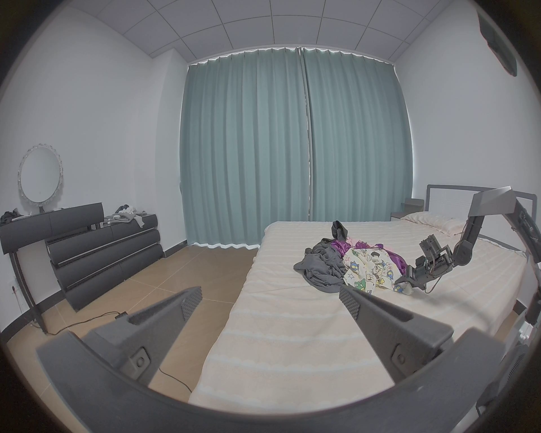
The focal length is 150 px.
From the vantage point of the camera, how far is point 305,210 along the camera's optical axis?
173.0 cm

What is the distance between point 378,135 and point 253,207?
1.909 metres

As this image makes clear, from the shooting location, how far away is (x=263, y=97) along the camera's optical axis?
152.7 centimetres

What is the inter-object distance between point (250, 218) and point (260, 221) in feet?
0.443

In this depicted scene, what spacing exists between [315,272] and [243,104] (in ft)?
6.591

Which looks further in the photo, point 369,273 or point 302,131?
point 302,131

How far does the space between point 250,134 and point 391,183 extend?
1.956 metres

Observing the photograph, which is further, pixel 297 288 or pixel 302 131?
pixel 302 131

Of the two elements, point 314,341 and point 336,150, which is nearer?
point 314,341

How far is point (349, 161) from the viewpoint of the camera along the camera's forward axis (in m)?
1.586

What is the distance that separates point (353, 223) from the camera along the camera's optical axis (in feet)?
4.458

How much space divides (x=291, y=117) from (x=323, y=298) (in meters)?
1.853

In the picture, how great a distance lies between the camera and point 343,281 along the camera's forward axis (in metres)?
0.446

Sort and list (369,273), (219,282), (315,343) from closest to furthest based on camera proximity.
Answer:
1. (315,343)
2. (369,273)
3. (219,282)

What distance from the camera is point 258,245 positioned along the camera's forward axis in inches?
75.65

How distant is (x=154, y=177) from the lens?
136.9cm

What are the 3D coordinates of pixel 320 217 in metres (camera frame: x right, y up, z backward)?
(0.630, -0.017, -1.734)

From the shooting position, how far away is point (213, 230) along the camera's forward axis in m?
1.935

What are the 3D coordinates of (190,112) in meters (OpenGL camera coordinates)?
(-1.116, 1.468, -1.631)

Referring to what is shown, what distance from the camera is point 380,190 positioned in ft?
5.302

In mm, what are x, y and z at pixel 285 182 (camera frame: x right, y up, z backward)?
(193, 399, -1710)

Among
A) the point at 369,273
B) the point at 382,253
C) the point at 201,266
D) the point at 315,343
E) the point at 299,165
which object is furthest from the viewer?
the point at 299,165

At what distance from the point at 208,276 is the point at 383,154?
2486mm
